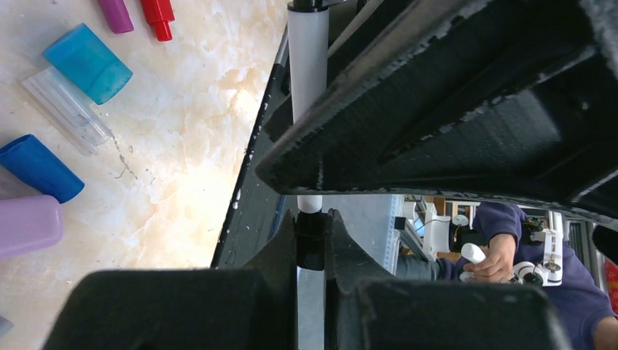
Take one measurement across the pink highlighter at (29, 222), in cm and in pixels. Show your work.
Real size ≈ 2.4 cm
Opposite edges: (26, 196), (33, 251)
Size in pixels = √((33 − 26)² + (251 − 196)²) = 55 px
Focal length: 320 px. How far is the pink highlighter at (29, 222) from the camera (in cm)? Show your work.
Distance from the camera = focal length × real size ÷ size in pixels = 320 × 2.4 ÷ 55 = 14.0 cm
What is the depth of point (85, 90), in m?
0.154
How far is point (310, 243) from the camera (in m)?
0.115
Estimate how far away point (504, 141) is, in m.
0.080
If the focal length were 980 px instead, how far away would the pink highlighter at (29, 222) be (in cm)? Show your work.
Distance from the camera = focal length × real size ÷ size in pixels = 980 × 2.4 ÷ 55 = 42.8 cm
